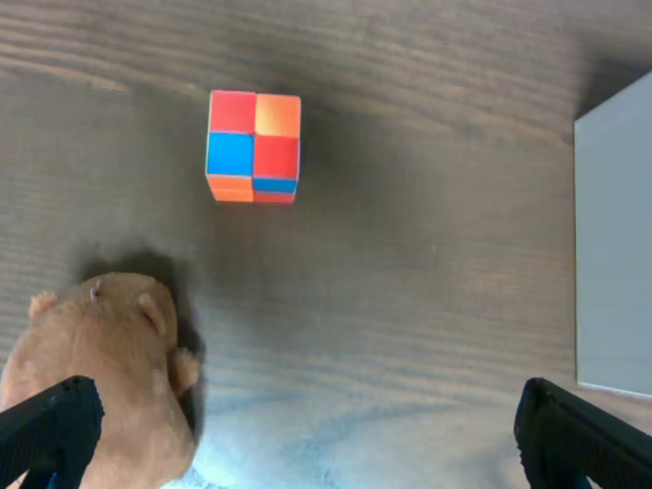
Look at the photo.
Input: How far off is the cube near 254,120 from the brown plush toy near 101,334 in mm?
Output: 132
Input: Check whether the cube near 254,120 measures more than 30 mm from side to side. True or false?
Output: True
Input: Depth estimate for the cube near 254,120, please. Measure in mm.
Output: 239
